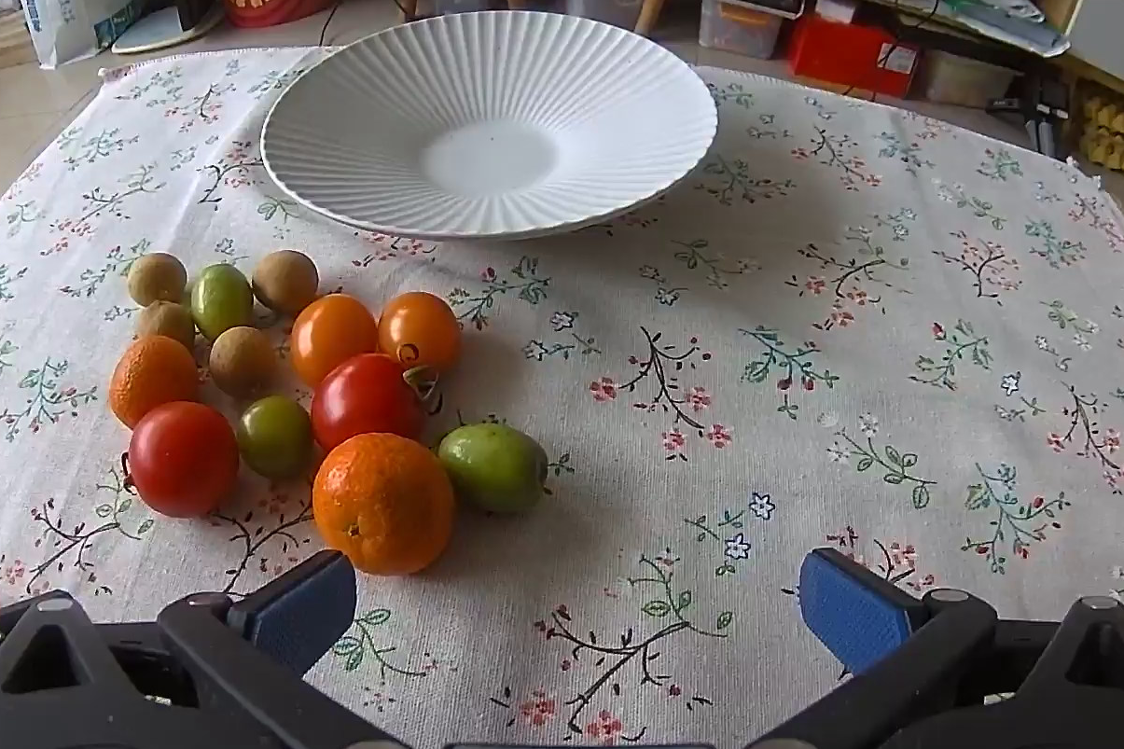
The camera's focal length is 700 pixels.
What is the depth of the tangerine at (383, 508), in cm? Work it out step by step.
Real size ≈ 3.9 cm
Edges: (383, 433), (383, 575)
Apparent size = 575 - 433 = 142 px
Distance = focal length × real size / apparent size = 700 × 3.9 / 142 = 19.2 cm
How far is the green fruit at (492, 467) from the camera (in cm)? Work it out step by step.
Real size ≈ 2.6 cm
Edges: (492, 423), (492, 511)
Apparent size = 511 - 423 = 88 px
Distance = focal length × real size / apparent size = 700 × 2.6 / 88 = 20.7 cm
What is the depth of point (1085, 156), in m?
1.07
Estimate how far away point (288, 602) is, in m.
0.10
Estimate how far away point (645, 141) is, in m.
0.30
